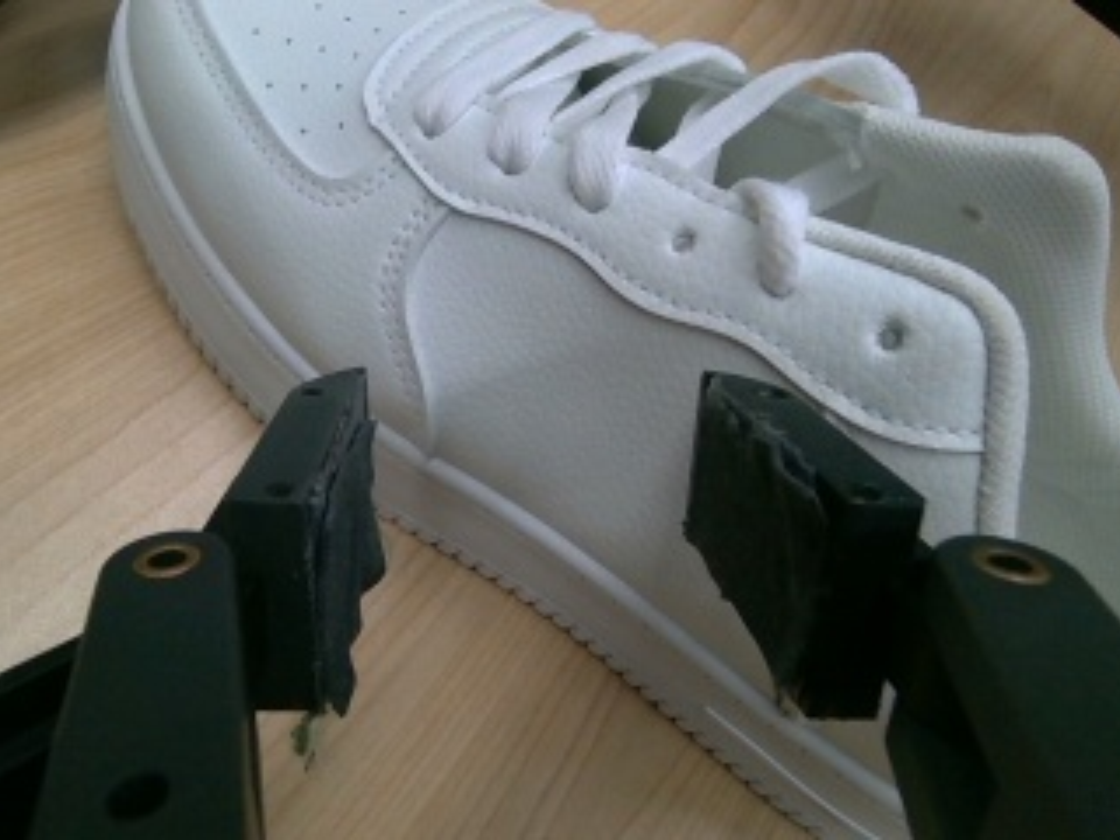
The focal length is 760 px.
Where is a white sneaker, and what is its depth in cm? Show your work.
Pixel: (526, 236)
Edges: (486, 572), (873, 57)
Span in pixels = √((873 − 486)² + (572 − 57)²) = 644 px
Physical span ≈ 11.8 cm
Depth = focal length × physical span ÷ span in pixels = 760 × 11.8 ÷ 644 = 13.9 cm
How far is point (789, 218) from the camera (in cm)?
10.7
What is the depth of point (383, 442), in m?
0.144
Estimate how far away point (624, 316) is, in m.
0.121
